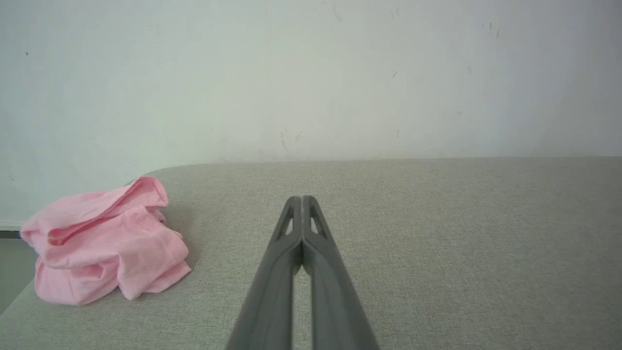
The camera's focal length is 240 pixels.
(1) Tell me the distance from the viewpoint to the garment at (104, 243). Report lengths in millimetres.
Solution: 213 mm.
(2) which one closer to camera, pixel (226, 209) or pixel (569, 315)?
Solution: Pixel (569, 315).
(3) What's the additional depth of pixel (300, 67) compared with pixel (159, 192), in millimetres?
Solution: 192 mm.
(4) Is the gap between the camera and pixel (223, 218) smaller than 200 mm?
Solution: Nope.
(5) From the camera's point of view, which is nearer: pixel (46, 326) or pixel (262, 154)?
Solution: Pixel (46, 326).
